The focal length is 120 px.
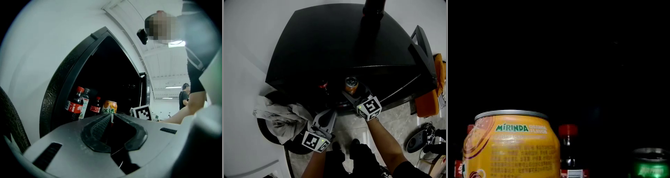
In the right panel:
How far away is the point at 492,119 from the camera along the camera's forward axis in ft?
0.188

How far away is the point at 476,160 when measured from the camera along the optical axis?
1.73 inches

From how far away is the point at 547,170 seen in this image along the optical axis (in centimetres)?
5.7

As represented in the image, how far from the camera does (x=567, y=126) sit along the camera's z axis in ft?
0.596

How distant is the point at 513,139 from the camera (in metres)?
0.051

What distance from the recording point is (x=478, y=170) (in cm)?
4.2

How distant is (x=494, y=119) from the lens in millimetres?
57

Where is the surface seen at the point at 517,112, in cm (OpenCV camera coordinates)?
(-2.2, 1.2, 6.5)

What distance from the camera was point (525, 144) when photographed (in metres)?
0.053

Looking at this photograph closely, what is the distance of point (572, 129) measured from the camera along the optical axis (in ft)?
0.595

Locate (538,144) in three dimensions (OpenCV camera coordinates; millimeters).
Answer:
(-9, 28, 58)

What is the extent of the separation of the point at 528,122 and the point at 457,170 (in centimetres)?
16.2

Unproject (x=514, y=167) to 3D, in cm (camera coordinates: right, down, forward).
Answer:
(-1.8, 3.5, 4.6)

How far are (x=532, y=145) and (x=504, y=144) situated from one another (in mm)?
14
